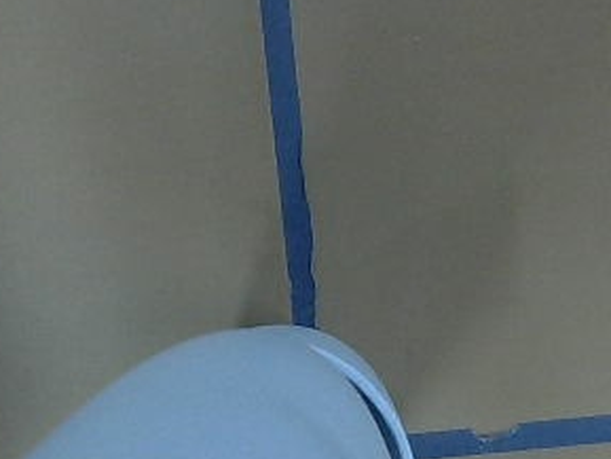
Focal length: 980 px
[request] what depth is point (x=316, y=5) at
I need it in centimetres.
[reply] 34.4 cm
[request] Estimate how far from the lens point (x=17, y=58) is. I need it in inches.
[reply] 13.8 in
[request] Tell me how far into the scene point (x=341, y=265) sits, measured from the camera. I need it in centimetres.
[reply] 34.5 cm
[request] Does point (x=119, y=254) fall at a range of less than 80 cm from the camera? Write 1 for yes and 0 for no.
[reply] 1
